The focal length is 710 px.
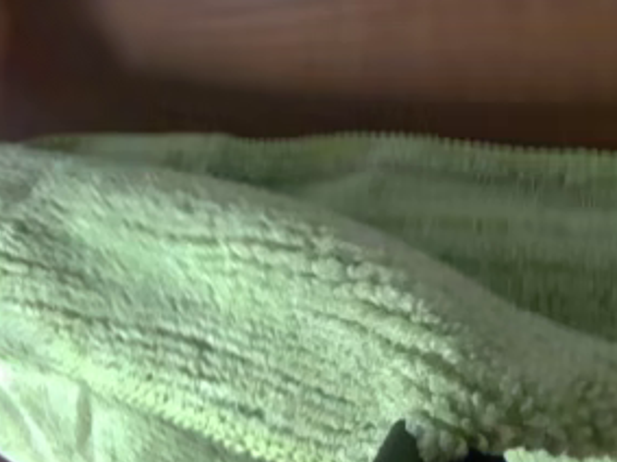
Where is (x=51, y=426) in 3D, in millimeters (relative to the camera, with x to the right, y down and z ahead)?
(-72, 56, 219)

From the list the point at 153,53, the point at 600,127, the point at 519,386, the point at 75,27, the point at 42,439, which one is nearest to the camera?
the point at 519,386

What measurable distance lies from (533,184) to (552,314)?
0.095 feet

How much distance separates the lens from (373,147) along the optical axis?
18.0 centimetres

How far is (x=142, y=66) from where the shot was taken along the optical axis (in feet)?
0.86

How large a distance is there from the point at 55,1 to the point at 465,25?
0.21 m

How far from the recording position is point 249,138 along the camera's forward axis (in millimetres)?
218

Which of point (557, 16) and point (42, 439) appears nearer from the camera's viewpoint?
point (557, 16)

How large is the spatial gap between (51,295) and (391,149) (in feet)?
0.28

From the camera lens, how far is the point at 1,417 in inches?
9.63

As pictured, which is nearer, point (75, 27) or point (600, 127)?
point (600, 127)

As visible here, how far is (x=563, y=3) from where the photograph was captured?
14.7 centimetres

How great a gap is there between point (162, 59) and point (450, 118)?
0.409ft

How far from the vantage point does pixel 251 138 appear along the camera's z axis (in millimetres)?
218

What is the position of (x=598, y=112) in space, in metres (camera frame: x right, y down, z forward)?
(0.061, -0.025, 0.140)

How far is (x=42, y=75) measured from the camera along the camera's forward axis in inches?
12.42

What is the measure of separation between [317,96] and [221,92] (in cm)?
4.3

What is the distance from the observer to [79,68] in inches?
11.57

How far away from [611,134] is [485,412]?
79 mm

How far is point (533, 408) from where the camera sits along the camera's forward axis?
0.287 ft

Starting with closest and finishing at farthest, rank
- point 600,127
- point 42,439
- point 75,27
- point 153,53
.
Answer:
point 600,127 < point 42,439 < point 153,53 < point 75,27

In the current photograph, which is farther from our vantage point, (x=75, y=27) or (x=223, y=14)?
(x=75, y=27)

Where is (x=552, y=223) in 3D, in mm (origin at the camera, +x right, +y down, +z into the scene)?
(51, -2, 142)
